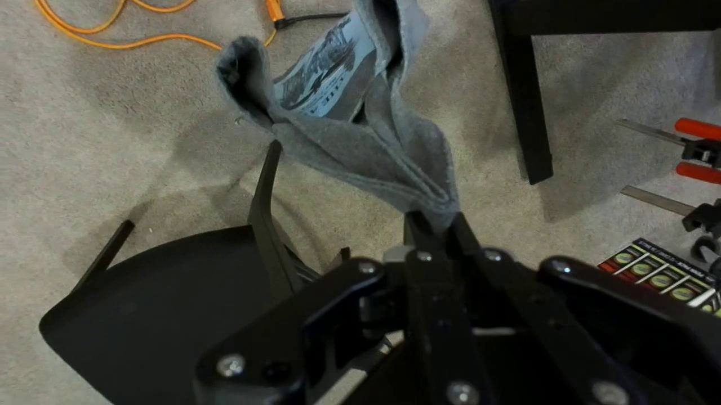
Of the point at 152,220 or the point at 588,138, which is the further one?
the point at 588,138

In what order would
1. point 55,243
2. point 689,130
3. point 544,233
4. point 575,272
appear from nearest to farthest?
point 575,272 < point 689,130 < point 55,243 < point 544,233

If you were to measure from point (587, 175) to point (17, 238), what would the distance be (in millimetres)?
1681

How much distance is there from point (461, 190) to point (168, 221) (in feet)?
2.85

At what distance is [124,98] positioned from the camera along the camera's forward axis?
3.309 feet

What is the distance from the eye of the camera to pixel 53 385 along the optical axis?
1266 mm

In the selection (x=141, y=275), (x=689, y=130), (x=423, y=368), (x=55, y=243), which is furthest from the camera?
(x=55, y=243)

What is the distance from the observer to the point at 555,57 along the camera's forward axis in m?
1.20

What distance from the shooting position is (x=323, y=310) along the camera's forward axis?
0.331ft

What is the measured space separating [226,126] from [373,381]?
108.8 centimetres

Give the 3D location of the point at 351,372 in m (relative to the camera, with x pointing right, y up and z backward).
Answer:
(-0.003, -0.047, -0.116)

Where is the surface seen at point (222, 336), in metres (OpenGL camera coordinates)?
(-0.258, -0.246, -0.760)

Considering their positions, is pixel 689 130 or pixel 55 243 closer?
pixel 689 130

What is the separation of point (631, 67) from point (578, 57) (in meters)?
0.19

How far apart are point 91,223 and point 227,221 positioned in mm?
348

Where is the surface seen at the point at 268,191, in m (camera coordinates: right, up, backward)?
(-0.188, 0.024, -0.821)

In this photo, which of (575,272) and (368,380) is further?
(575,272)

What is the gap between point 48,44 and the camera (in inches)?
36.92

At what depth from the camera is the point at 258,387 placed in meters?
0.08

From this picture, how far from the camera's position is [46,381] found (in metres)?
1.26

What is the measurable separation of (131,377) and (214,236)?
30.4 centimetres

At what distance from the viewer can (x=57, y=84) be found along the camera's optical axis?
38.18 inches

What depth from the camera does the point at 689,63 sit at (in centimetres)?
128.7
